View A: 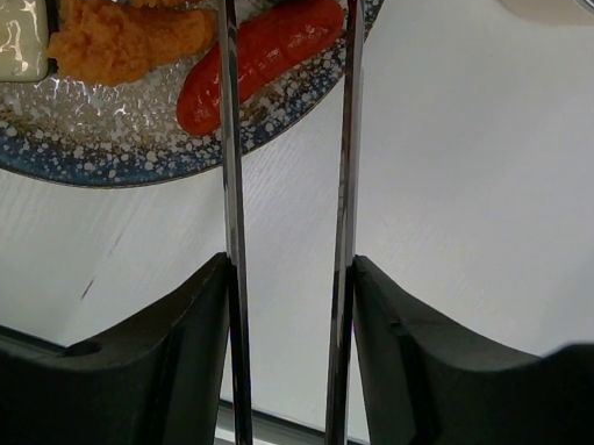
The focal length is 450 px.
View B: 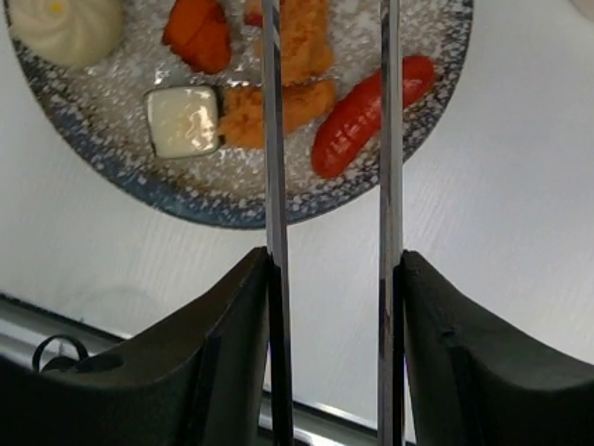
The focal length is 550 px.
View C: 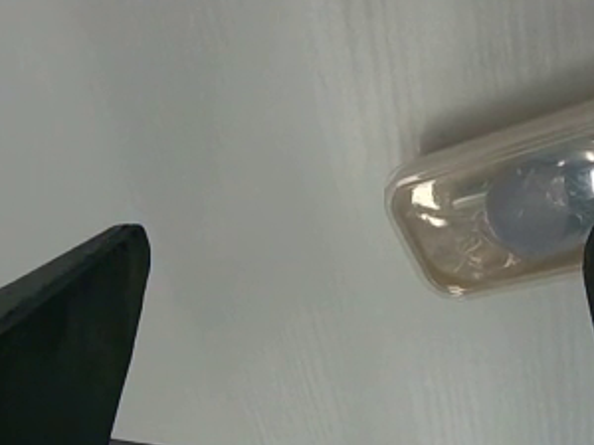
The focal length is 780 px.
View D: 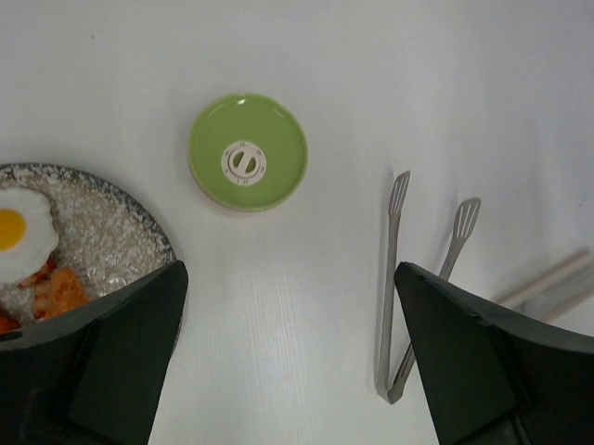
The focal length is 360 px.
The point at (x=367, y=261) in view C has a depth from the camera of 12 in.
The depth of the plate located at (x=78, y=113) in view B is 14 in.
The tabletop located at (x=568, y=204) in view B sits 14 in from the camera.
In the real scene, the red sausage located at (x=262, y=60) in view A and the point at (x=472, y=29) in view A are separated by 5 in, point to point.
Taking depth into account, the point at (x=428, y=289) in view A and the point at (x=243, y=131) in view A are 7 in apart.
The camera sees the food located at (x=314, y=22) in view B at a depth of 12 in.
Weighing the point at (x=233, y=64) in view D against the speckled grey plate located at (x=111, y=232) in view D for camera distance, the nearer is the speckled grey plate located at (x=111, y=232) in view D.
